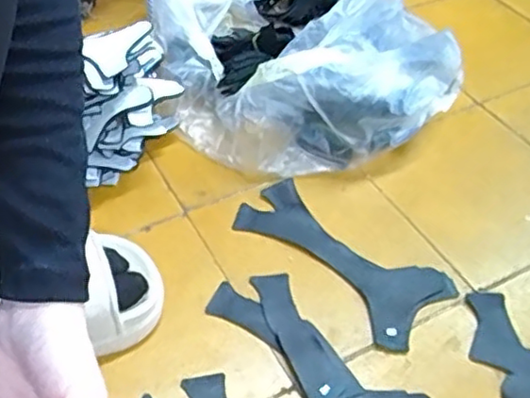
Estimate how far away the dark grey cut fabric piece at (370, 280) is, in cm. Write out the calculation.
Edges: (239, 206), (408, 349)
True size ≈ 21.2 cm
Size in pixels = √((408 - 239)² + (349 - 206)²) = 221 px
Focal length ≈ 660 px
Distance = focal length × true size / size in pixels = 660 × 21.2 / 221 = 63.3 cm
